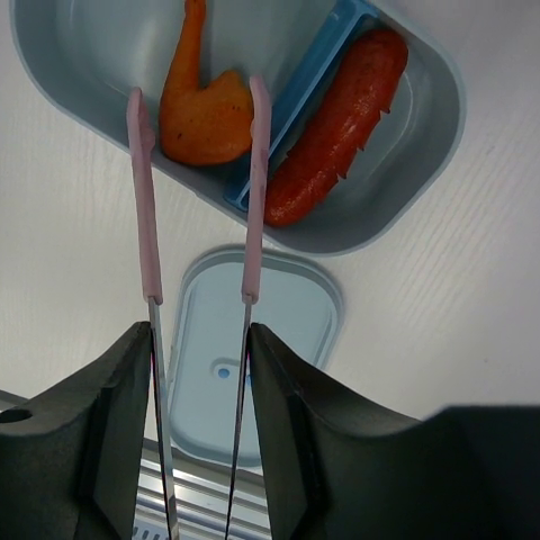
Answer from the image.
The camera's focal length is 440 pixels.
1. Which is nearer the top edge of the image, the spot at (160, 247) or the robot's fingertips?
the spot at (160, 247)
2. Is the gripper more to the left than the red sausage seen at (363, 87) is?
yes
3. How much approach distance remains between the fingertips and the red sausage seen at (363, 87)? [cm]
~9.6 cm
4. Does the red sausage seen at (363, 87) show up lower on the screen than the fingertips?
no
